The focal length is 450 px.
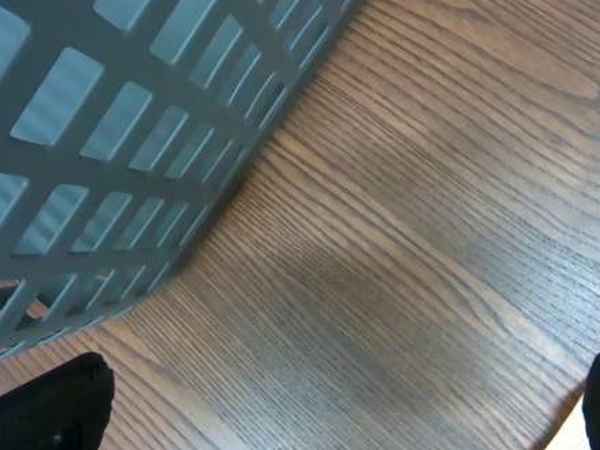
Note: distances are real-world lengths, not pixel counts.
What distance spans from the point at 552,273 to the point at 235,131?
17.9 centimetres

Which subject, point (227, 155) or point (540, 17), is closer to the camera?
point (227, 155)

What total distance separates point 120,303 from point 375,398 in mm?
144

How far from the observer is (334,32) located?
0.239 meters

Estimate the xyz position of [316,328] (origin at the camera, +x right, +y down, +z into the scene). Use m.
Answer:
(0.010, 0.060, 0.260)

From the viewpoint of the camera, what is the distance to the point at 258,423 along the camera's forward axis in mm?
266

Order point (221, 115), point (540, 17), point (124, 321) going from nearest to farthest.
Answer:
point (221, 115) → point (540, 17) → point (124, 321)

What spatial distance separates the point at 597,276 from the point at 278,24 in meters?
0.201

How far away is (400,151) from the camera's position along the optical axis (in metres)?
0.255

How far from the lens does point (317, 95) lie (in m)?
0.272

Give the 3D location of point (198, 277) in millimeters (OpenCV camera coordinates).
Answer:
(-62, 33, 284)

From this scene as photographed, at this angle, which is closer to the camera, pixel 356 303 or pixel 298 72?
pixel 298 72

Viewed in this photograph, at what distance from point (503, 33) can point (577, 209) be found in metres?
0.108

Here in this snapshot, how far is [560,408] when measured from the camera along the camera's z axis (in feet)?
0.718

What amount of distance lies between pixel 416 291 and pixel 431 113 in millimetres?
103

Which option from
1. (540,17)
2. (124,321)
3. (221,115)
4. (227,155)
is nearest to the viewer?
(221,115)

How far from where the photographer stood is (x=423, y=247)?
0.809 feet

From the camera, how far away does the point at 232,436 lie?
0.884 ft

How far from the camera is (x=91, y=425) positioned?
0.092 m

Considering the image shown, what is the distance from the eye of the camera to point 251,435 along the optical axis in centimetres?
26.6

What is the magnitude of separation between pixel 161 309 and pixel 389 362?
145 mm

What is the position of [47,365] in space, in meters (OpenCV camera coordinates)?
(-0.167, 0.094, 0.311)

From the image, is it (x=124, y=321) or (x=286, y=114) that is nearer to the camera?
(x=286, y=114)
